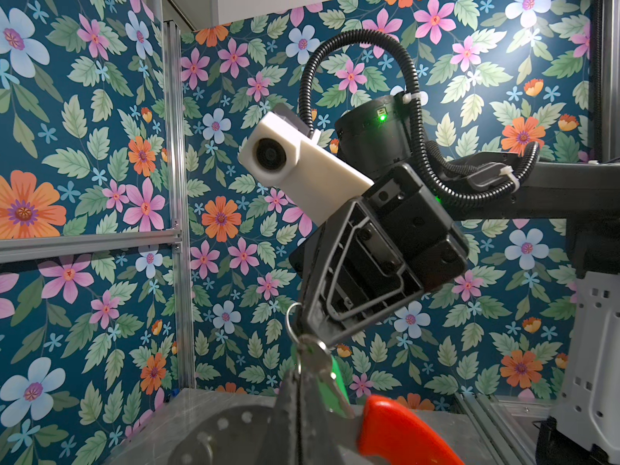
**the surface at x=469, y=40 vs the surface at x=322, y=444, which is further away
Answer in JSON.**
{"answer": "surface at x=469, y=40"}

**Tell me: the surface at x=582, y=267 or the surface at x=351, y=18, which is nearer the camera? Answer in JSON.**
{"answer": "surface at x=582, y=267"}

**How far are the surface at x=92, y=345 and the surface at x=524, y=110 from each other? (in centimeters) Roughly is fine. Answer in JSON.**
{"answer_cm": 103}

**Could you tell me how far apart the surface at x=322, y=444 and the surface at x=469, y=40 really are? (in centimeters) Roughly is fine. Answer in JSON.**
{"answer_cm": 81}

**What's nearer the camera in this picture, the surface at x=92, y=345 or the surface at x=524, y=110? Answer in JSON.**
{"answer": "surface at x=92, y=345"}

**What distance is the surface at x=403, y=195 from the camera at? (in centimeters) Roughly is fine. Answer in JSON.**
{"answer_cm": 16}

